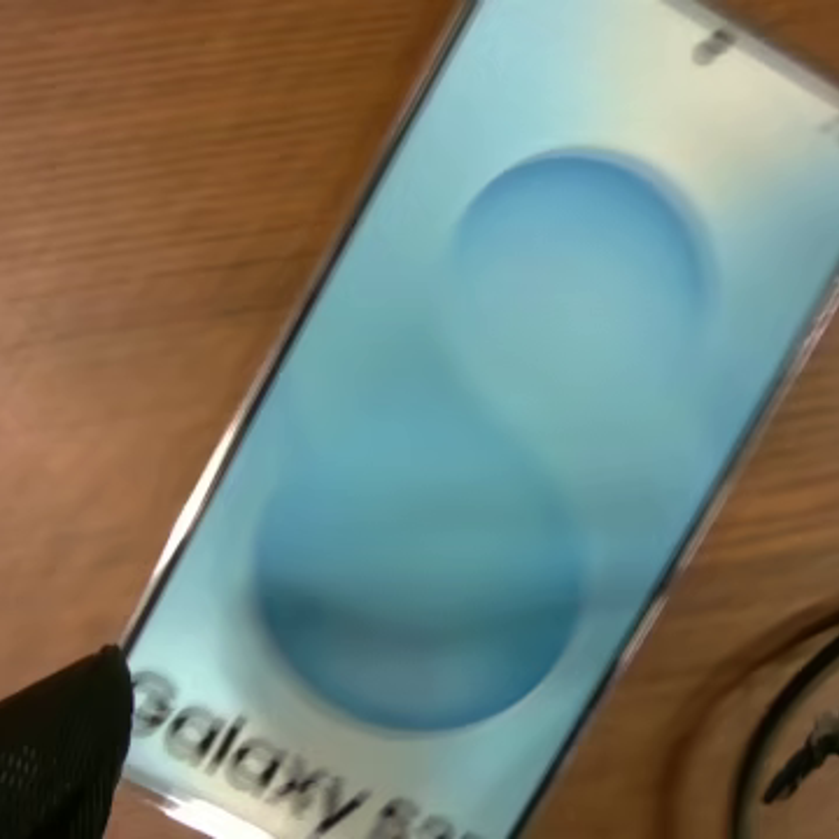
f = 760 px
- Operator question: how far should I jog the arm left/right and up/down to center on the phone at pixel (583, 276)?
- 0.5 in right, 1.7 in up
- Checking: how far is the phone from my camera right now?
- 4.5 in
